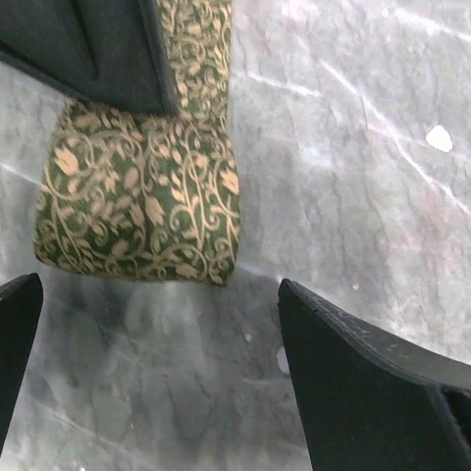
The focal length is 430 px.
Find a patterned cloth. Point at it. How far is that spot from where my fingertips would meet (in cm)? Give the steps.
Where the fingertips would meet: at (159, 288), depth ≈ 14.9 cm
Patterned cloth: at (138, 215), depth ≈ 11.8 cm
Forward = object depth - fingertip depth = 11.8 - 14.9 = -3.1 cm
Right of the fingertips ≈ -0.4 cm
Down from the fingertips ≈ -2.4 cm
Distance = √(forward² + right² + down²) = √((-3.1)² + (-0.4)² + (-2.4)²) = 3.9 cm
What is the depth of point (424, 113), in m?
0.169
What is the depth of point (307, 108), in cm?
17.1
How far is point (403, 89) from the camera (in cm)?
17.1
